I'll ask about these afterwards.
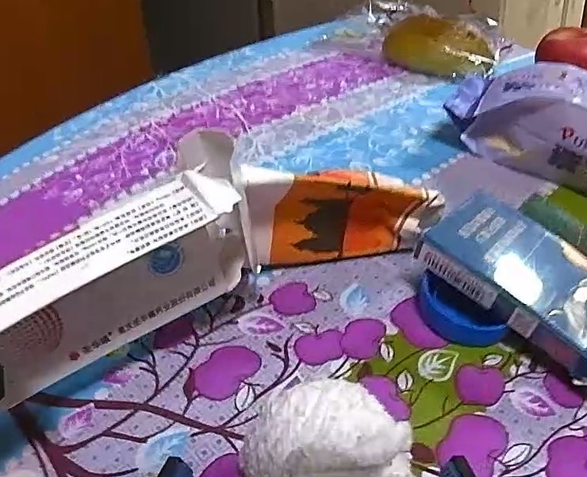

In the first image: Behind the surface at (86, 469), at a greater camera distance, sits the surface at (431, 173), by 132 mm.
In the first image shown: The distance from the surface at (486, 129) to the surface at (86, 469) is 272 mm.
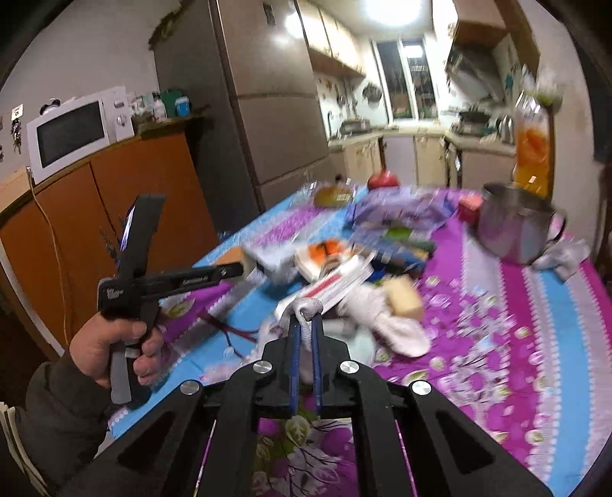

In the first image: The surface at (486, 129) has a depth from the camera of 276 mm.
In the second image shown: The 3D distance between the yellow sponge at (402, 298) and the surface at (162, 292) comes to 225 mm.
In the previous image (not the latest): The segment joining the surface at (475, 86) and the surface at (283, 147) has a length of 132 mm.
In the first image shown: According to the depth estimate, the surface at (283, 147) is 308 mm from the camera.
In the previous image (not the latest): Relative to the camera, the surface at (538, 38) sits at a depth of 1594 mm.
